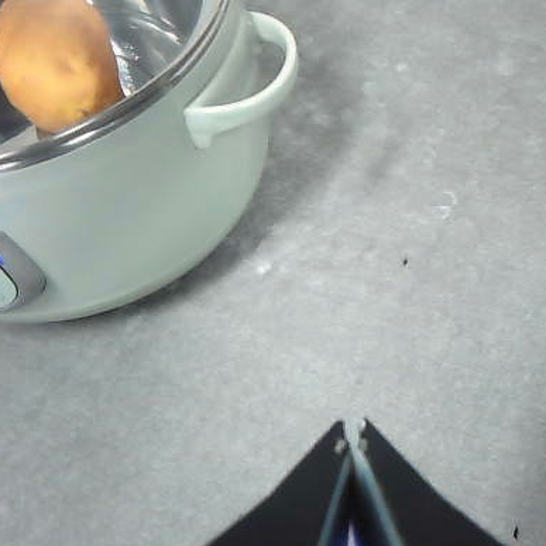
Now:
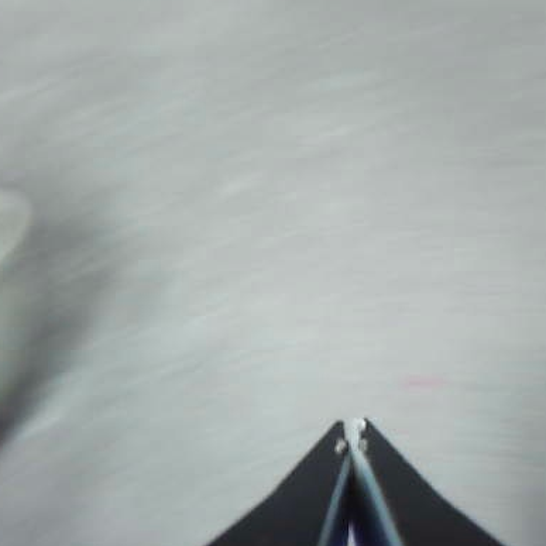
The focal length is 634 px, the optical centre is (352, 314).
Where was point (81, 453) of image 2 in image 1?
[292, 308]
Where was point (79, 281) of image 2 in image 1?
[321, 128]
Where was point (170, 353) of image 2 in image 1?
[397, 234]
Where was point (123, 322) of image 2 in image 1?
[356, 186]
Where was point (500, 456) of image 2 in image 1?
out of view
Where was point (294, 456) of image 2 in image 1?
[503, 386]
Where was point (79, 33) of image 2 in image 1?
out of view
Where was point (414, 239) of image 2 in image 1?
out of view
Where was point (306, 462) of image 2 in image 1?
on the gripper
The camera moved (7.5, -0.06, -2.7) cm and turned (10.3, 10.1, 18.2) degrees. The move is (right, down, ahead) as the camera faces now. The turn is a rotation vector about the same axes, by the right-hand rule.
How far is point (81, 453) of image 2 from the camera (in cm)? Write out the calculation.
Match in image 1: (292, 308)
Lens distortion: small
Corrected for the turn = (292, 308) rotated by (-10.3, -10.1, -18.2) degrees = (195, 462)
Parallax in x = 195 - 81 = 114 px
Pixels from centre = 195 - 352 = -157 px
Depth = (focal length × move right - pixels from centre × move ahead) / parallax = (634 × 7.5 - (-157) × (-2.7)) / 114 = (4755 - 423.9) / 114 = 4331.1 / 114 = 38.0 cm
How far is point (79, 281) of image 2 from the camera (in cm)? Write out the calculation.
Match in image 1: (321, 128)
Lens distortion: small
Corrected for the turn = (321, 128) rotated by (-10.3, -10.1, -18.2) degrees = (172, 278)
Parallax in x = 172 - 79 = 93 px
Pixels from centre = 172 - 352 = -180 px
Depth = (focal length × move right - pixels from centre × move ahead) / parallax = (634 × 7.5 - (-180) × (-2.7)) / 93 = (4755 - 486) / 93 = 4269 / 93 = 45.9 cm
